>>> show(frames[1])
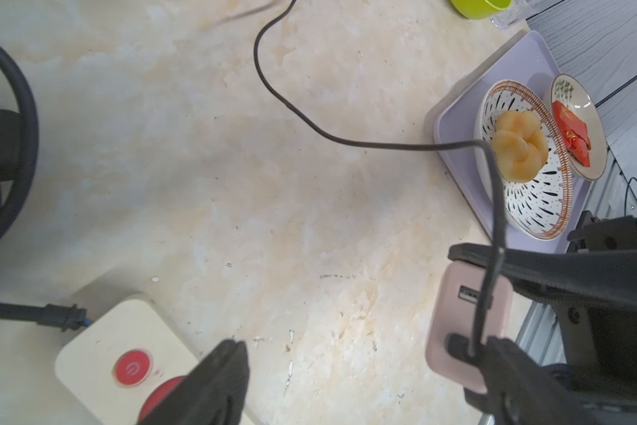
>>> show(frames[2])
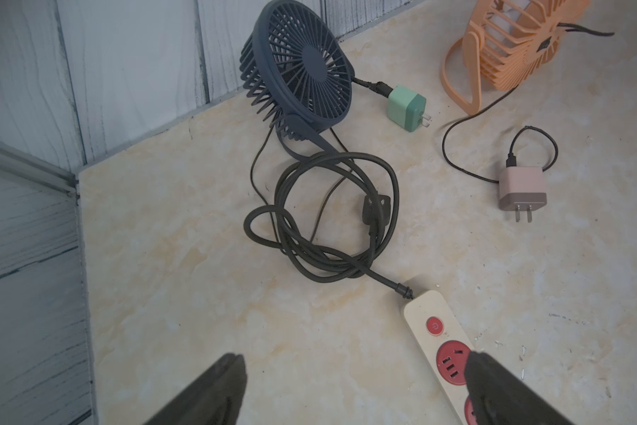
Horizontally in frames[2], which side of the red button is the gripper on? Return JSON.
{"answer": "left"}
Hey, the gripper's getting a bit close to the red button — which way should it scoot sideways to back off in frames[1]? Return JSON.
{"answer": "right"}
